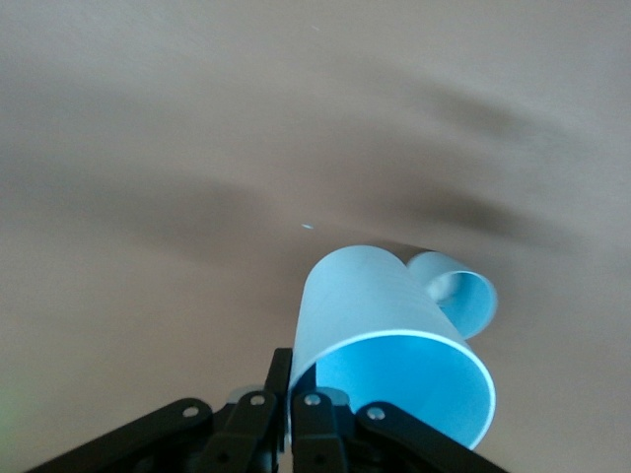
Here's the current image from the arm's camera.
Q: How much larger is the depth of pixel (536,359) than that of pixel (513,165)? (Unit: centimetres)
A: 8.4
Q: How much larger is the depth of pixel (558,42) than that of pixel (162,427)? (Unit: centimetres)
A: 26.8
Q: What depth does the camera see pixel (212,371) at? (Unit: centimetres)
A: 47.0
